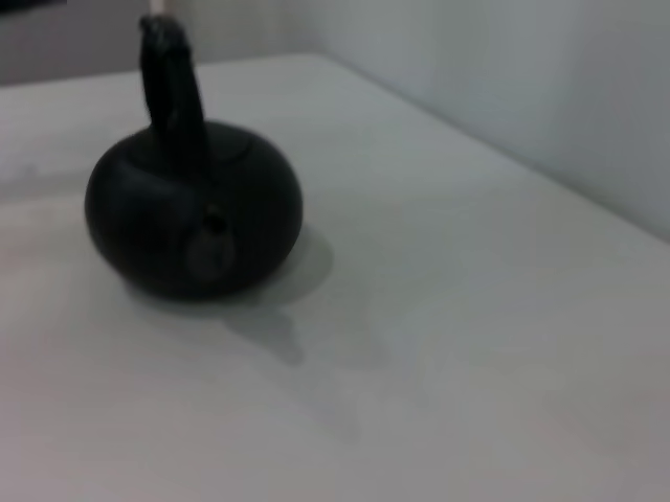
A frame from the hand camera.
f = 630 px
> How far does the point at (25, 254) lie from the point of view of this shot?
0.424 metres.
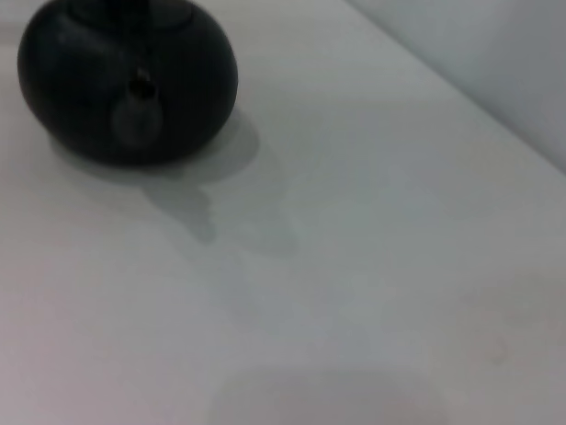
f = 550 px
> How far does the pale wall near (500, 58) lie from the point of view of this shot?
0.449 metres.
